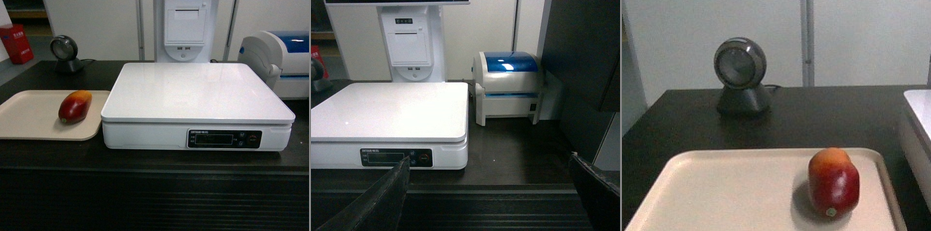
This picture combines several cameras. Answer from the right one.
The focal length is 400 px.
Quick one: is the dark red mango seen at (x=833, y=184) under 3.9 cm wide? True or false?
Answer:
false
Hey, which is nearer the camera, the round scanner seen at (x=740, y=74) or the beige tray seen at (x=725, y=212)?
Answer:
the beige tray
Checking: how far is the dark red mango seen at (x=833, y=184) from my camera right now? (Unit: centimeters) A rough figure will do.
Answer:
43 cm
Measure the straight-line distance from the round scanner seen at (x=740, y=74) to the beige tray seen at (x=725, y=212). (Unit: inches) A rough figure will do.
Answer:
13 in
